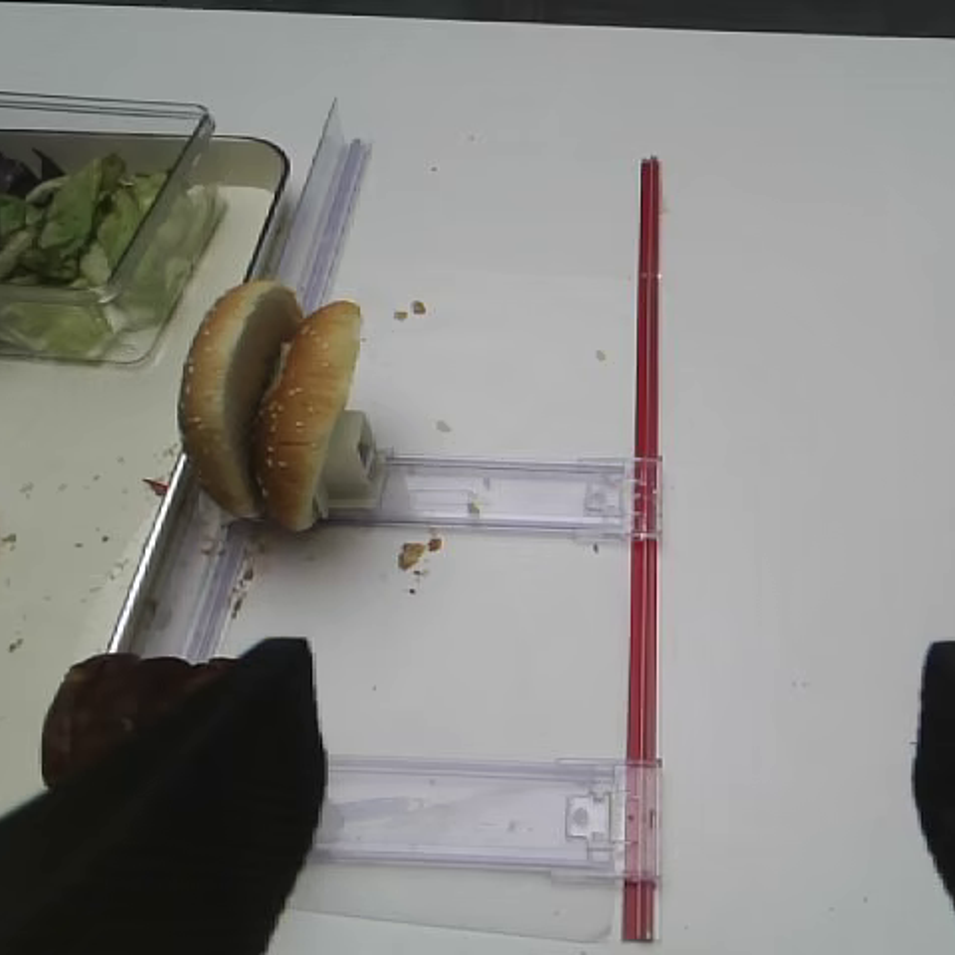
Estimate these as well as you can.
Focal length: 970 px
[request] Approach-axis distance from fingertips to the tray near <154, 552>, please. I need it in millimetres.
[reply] 233
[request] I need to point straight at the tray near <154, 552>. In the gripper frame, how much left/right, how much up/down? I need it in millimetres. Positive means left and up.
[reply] +175, -99
